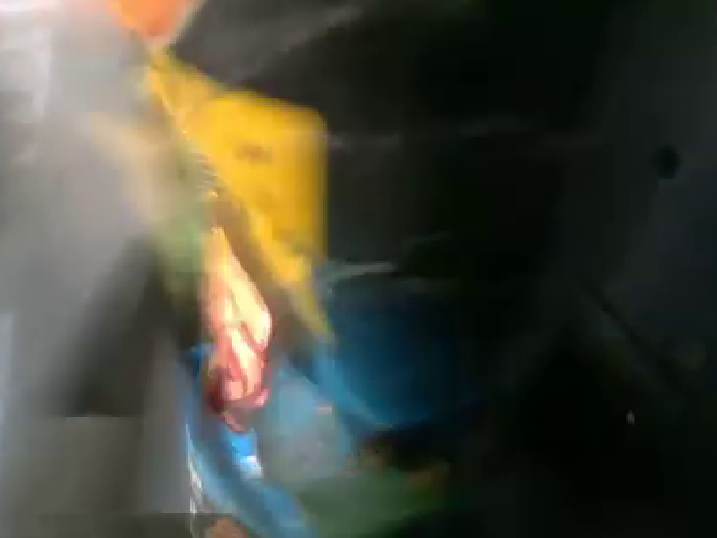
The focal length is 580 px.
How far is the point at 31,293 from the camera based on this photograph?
21.1 centimetres

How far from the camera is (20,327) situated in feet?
0.656

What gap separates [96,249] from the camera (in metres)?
0.225

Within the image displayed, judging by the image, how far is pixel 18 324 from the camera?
0.201 metres

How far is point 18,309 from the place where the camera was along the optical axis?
0.675 feet

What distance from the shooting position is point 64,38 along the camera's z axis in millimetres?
355
